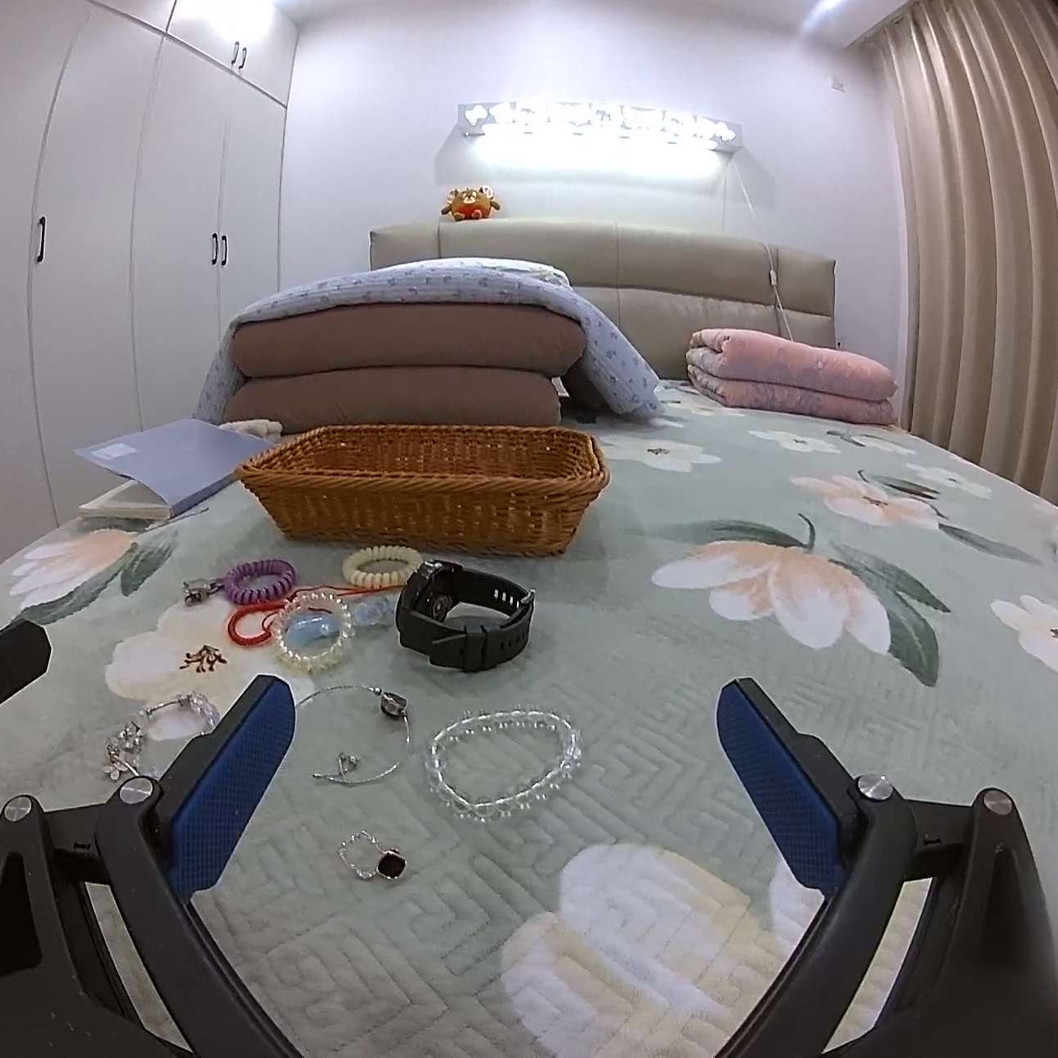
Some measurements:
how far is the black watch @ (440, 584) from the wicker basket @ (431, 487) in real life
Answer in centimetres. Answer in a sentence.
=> From the wicker basket @ (431, 487) to the black watch @ (440, 584) it is 8.3 centimetres.
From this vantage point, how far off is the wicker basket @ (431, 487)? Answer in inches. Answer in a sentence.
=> The wicker basket @ (431, 487) sits 12.9 inches from the camera.
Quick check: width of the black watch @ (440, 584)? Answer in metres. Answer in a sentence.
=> Edge to edge, the black watch @ (440, 584) spans 0.067 metres.
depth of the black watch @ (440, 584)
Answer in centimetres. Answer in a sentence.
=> The black watch @ (440, 584) lies at roughly 27.0 centimetres from the camera.
